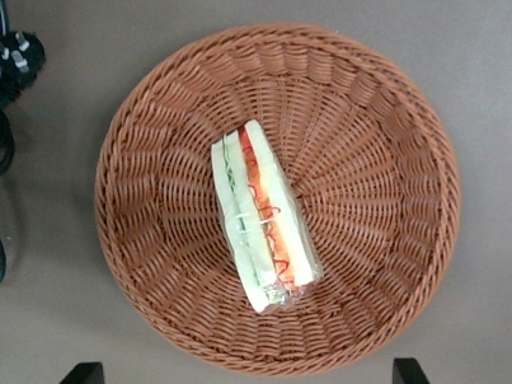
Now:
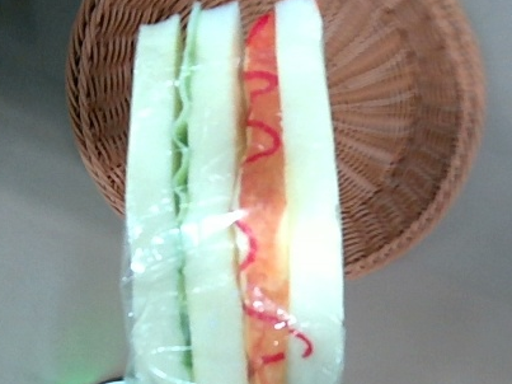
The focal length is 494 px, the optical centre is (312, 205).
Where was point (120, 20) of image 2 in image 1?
[141, 138]
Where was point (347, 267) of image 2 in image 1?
[361, 343]
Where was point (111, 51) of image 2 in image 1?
[133, 164]
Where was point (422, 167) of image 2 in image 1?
[415, 237]
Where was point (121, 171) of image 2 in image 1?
[142, 271]
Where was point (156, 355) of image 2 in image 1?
moved
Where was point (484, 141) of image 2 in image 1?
[468, 211]
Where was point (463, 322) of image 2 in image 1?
out of view
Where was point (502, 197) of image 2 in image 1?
[497, 262]
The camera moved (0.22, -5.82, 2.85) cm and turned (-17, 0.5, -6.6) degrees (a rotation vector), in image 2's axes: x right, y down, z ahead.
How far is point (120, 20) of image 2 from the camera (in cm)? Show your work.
Match in image 1: (141, 138)
Lens distortion: small
Corrected for the turn = (141, 138) rotated by (17, -0.5, 6.6) degrees = (138, -45)
Parallax in y = -45 − 20 = -65 px
Pixels from centre = -45 − 205 = -250 px
Depth = (focal length × move down − pixels from centre × move ahead) ÷ parallax = (494 × (-5.82) − (-250) × 2.85) ÷ (-65) = (-2875.08 − (-712.5)) ÷ (-65) = -2162.58 ÷ (-65) = 33.3 cm
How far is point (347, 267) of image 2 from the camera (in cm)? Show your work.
Match in image 1: (361, 343)
Lens distortion: small
Corrected for the turn = (361, 343) rotated by (17, -0.5, 6.6) degrees = (348, 198)
Parallax in y = 198 − 267 = -69 px
Pixels from centre = 198 − 205 = -7 px
Depth = (focal length × move down − pixels from centre × move ahead) ÷ parallax = (494 × (-5.82) − (-7) × 2.85) ÷ (-69) = (-2875.08 − (-19.95)) ÷ (-69) = -2855.13 ÷ (-69) = 41.4 cm
